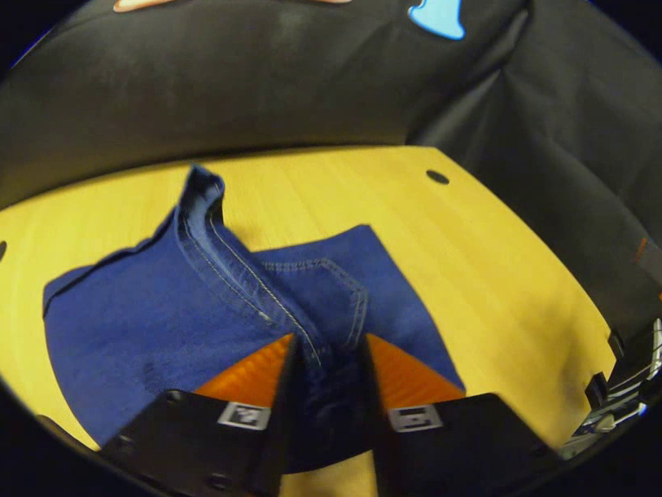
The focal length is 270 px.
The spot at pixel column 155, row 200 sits 30.0 cm from the camera.
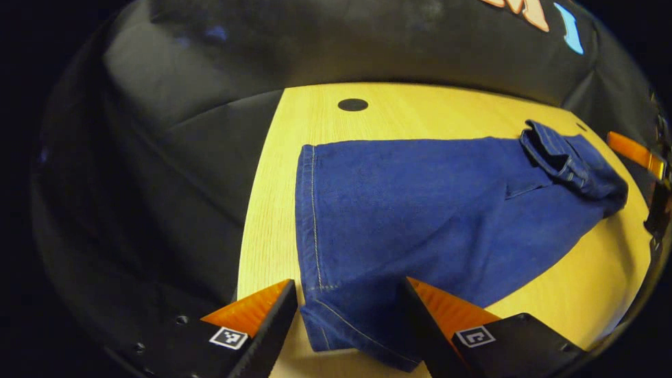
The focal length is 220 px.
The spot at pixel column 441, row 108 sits 38.0 cm from the camera.
